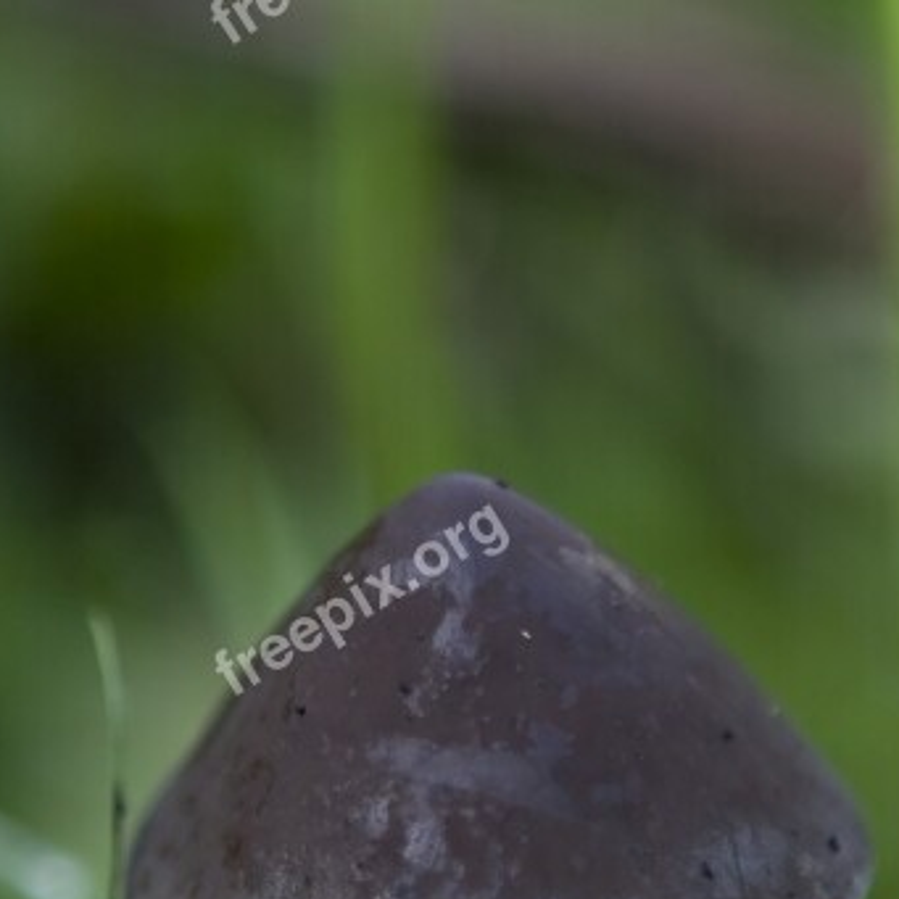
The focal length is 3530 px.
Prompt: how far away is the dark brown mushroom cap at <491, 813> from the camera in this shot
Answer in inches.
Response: 4.9 inches

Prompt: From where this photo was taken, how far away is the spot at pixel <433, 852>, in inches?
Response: 4.9 inches

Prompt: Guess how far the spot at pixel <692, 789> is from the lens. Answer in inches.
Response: 5.0 inches

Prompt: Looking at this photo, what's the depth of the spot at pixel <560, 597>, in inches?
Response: 5.1 inches

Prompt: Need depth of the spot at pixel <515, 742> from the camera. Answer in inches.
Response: 5.0 inches

